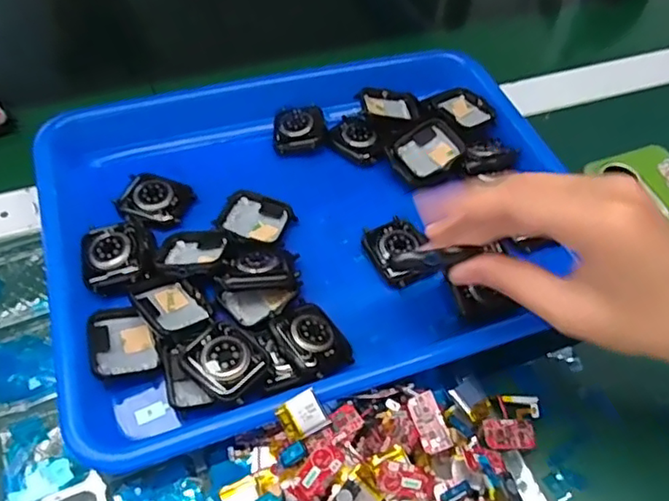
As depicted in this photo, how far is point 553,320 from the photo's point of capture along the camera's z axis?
0.850ft

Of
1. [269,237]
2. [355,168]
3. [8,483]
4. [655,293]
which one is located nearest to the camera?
[655,293]

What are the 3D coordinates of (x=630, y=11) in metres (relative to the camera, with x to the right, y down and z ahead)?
(0.586, -0.473, 1.155)

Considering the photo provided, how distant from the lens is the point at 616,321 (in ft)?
0.814

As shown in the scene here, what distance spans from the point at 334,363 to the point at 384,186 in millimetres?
136

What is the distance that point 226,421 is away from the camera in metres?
0.284

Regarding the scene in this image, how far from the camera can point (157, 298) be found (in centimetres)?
33.1

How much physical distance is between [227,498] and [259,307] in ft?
0.337

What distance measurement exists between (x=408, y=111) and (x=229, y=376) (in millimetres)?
244

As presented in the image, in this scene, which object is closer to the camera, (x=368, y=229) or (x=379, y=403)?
(x=379, y=403)

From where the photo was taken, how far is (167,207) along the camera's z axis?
14.53 inches

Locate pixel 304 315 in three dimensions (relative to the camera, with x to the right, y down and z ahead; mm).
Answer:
(-17, 36, 325)

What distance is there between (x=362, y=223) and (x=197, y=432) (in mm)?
167

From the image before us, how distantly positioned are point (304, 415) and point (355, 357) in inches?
2.22

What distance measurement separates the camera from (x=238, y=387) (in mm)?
293

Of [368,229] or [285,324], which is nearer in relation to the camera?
[285,324]

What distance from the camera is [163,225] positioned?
36.8 cm

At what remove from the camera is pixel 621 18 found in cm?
114.4

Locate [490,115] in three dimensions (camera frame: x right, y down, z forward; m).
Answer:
(0.115, -0.100, 0.431)

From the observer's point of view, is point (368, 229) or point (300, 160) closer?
point (368, 229)

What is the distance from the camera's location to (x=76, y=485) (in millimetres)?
298

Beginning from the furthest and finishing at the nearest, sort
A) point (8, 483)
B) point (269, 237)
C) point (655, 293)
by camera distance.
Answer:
point (269, 237) → point (8, 483) → point (655, 293)

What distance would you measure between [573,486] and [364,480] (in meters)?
0.122
